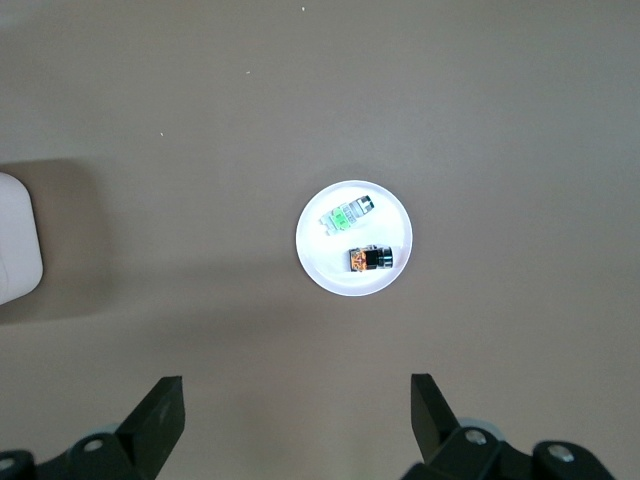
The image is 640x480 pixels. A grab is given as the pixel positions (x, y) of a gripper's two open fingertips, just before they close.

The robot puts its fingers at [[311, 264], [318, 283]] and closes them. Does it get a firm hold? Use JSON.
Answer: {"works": false, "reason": "too_narrow"}

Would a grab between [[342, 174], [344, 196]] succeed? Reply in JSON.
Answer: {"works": true}

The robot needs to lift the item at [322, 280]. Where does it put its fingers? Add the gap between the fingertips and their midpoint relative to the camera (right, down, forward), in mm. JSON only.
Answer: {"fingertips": [[307, 281], [322, 266]], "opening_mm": 34, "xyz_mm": [-12, 53, 631]}

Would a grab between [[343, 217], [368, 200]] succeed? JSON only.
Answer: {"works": false, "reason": "too_narrow"}

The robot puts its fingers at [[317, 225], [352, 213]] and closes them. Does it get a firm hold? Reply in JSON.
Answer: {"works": false, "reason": "finger_hits_object"}

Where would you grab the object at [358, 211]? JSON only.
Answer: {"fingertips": [[340, 197], [358, 227]]}

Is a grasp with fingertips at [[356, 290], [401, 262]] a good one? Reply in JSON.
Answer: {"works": false, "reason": "slips"}

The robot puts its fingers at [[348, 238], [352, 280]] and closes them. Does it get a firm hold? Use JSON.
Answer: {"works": true}

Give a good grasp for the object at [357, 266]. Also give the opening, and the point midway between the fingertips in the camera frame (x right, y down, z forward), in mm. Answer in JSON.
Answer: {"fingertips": [[369, 240], [371, 273]], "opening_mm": 53, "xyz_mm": [77, 25, 626]}

